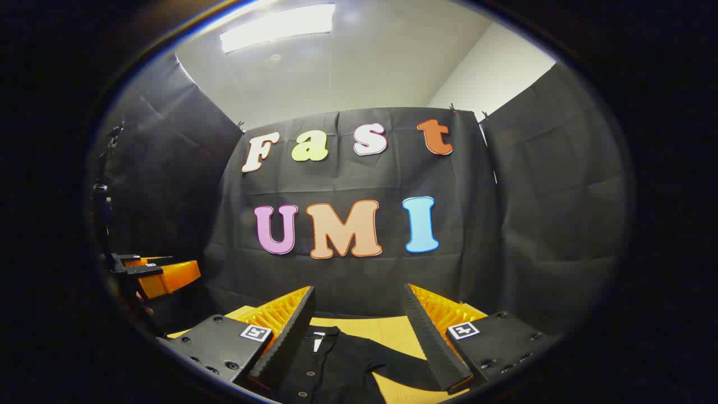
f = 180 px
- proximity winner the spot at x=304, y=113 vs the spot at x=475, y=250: spot at x=475, y=250
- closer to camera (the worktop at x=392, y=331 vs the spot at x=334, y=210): worktop at x=392, y=331
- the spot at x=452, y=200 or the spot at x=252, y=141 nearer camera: spot at x=452, y=200
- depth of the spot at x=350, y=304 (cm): 83
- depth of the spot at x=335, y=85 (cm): 157
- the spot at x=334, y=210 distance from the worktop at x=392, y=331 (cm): 69
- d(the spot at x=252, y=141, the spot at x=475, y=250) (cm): 159
